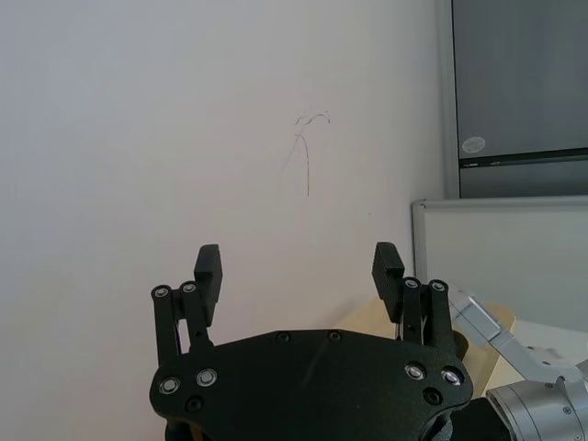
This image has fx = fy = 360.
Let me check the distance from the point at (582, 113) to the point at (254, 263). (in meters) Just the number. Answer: 1.139
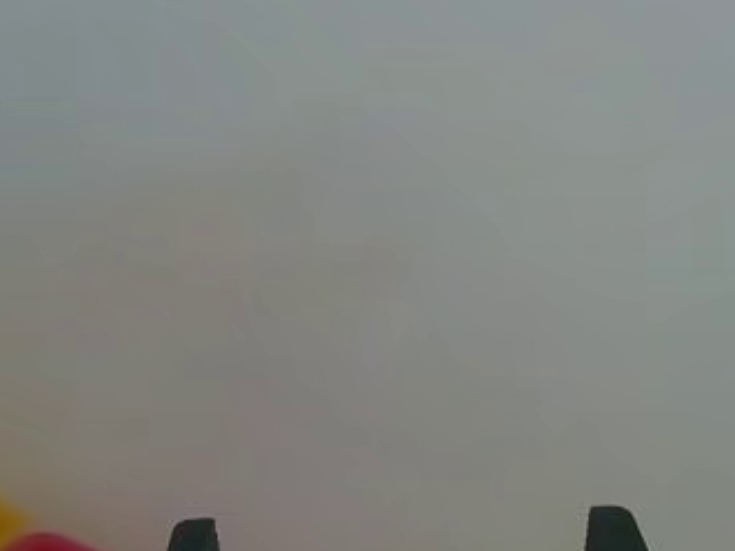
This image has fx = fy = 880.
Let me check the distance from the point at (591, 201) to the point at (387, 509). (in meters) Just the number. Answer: 0.190
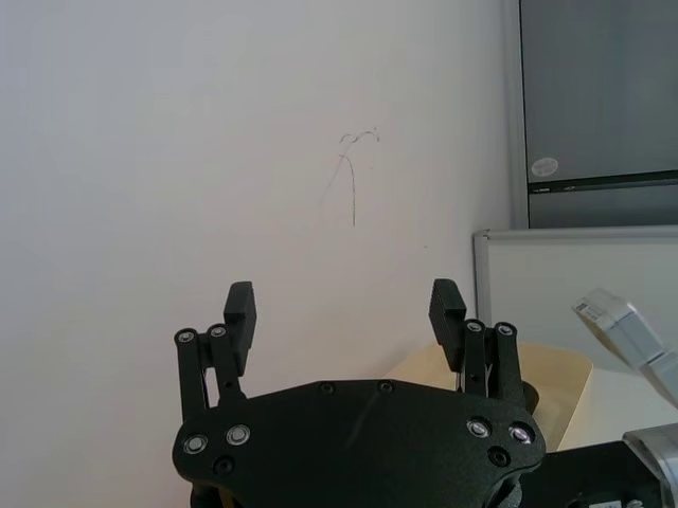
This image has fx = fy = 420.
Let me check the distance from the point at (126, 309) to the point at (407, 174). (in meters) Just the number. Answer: 0.552
